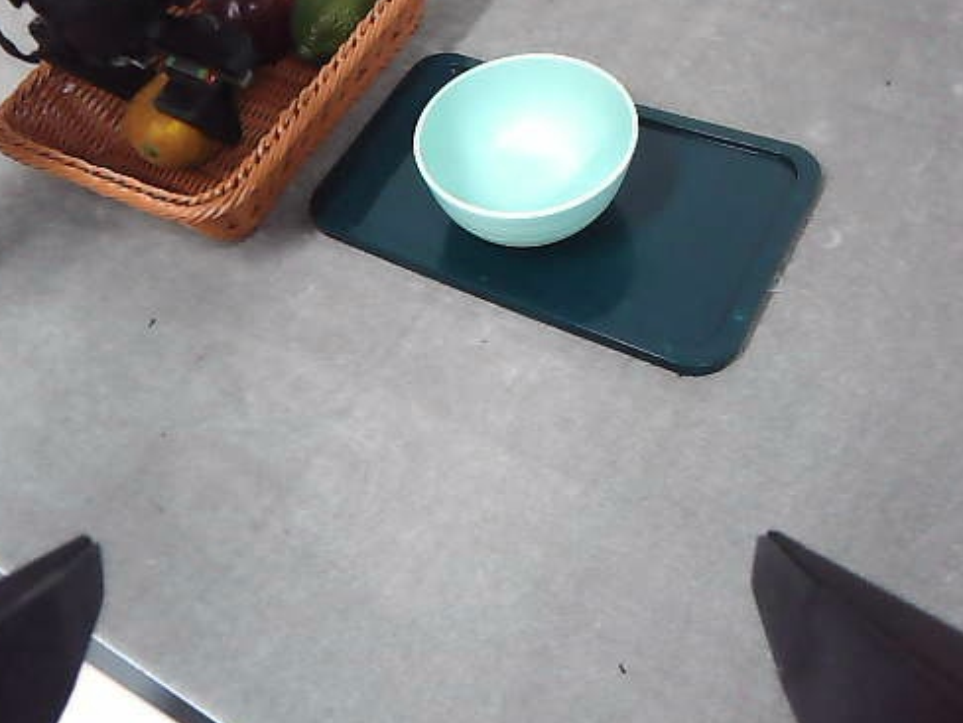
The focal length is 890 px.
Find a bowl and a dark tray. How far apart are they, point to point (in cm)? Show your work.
Bowl: at (522, 146), depth ≈ 52.0 cm
Dark tray: at (668, 278), depth ≈ 47.7 cm
Difference across the image ≈ 10.9 cm
Depth difference = 52.0 − 47.7 = 4.3 cm
Distance = √(difference across the image² + depth difference²) = √(10.9² + 4.3²) = 11.7 cm
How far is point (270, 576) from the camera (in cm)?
42.5
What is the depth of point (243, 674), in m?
0.403
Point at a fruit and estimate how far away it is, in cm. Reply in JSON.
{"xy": [329, 6], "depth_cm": 55.7}
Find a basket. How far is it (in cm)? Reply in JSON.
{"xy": [54, 125], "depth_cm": 56.2}
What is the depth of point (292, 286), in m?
0.516
